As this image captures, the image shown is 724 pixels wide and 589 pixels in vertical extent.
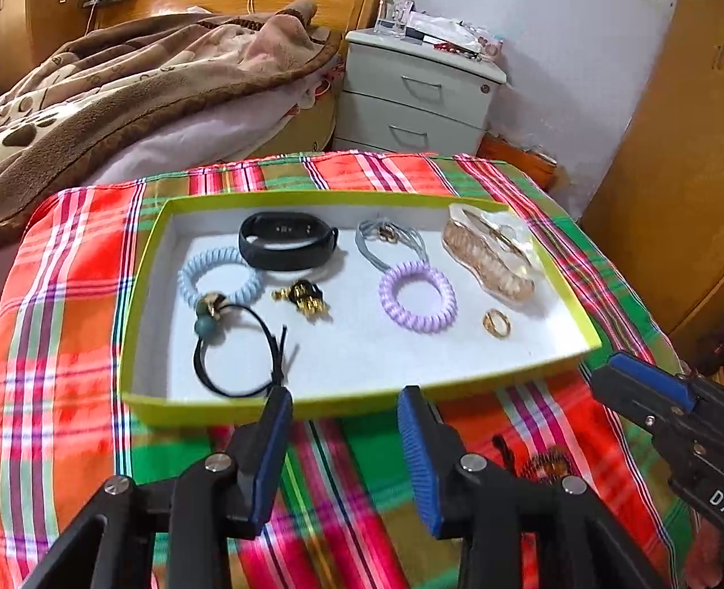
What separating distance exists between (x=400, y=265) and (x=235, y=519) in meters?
0.190

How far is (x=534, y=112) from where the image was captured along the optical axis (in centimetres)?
105.5

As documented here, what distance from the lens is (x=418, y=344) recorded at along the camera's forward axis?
0.202 m

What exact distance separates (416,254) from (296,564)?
0.215 metres

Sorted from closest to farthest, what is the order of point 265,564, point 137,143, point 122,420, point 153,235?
1. point 265,564
2. point 122,420
3. point 153,235
4. point 137,143

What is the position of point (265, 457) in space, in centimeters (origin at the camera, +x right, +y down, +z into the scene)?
(-2.4, 4.2, 7.9)

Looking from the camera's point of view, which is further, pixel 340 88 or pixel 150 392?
pixel 340 88

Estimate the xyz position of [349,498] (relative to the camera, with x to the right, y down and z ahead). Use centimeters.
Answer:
(-0.5, 9.4, 14.0)

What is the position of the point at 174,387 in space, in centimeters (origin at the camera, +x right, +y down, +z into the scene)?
(-9.5, 4.7, 15.4)

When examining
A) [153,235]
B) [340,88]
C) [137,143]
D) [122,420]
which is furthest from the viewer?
[340,88]

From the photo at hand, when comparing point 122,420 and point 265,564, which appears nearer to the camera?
point 265,564

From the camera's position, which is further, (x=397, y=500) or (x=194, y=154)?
(x=194, y=154)

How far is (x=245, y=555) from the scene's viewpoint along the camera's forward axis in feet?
0.367

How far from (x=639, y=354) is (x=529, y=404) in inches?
6.22

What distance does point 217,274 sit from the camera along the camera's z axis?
20.9cm

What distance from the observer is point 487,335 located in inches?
8.56

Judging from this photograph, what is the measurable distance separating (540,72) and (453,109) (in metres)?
0.580

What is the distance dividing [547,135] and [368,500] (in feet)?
4.534

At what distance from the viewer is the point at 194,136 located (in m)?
0.426

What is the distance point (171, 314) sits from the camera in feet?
0.598

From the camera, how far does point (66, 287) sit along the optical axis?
170 mm

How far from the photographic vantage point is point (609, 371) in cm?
12.8

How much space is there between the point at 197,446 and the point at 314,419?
60mm
